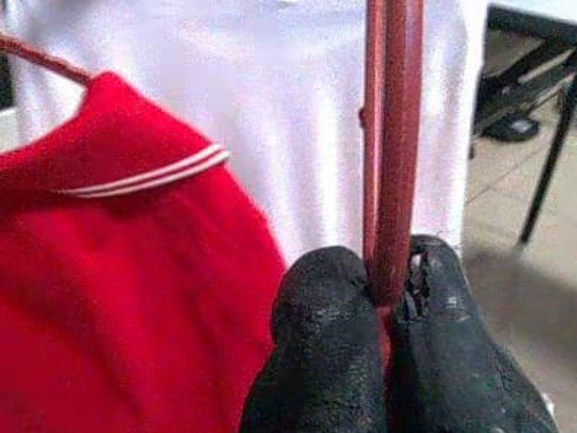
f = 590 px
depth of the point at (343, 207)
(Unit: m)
0.552 meters

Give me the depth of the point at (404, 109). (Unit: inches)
2.9 inches

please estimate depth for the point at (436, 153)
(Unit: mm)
515 millimeters

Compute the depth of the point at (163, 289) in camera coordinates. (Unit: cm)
34.0 centimeters

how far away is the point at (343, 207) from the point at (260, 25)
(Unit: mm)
180 millimeters

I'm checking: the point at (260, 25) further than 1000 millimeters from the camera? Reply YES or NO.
NO

